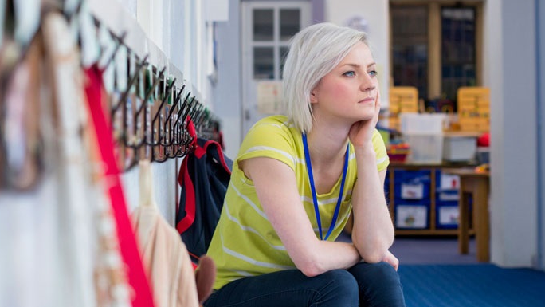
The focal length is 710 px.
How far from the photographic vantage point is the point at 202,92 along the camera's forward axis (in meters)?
3.85

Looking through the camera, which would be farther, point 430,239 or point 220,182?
point 430,239

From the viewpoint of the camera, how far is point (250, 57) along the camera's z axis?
8.30 meters

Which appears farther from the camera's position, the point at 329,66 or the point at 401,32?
the point at 401,32

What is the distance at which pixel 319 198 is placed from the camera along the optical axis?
176 cm

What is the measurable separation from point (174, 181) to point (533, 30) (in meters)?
3.44

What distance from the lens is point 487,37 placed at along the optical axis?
8.33 meters

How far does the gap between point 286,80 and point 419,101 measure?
21.1 feet

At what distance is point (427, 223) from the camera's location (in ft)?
22.0

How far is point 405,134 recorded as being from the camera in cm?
701

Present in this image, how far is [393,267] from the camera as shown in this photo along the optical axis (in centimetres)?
167

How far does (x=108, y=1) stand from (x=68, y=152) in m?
0.41

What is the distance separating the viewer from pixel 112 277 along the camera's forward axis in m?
0.60

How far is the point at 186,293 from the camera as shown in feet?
2.86

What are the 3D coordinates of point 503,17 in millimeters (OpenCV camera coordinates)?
(1575, -929, 4944)

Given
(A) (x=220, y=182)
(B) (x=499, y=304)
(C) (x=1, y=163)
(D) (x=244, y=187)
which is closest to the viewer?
(C) (x=1, y=163)

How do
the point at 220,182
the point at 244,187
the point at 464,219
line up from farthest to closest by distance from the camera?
the point at 464,219, the point at 220,182, the point at 244,187

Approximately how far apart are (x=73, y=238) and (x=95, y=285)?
49 millimetres

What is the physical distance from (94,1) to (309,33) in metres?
0.99

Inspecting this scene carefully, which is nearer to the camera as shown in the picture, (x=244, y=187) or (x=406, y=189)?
(x=244, y=187)

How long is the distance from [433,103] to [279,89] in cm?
170

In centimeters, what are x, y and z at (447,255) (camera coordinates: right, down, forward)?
(136, 79, 556)

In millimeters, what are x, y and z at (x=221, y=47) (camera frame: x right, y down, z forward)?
(-408, -854, 5779)
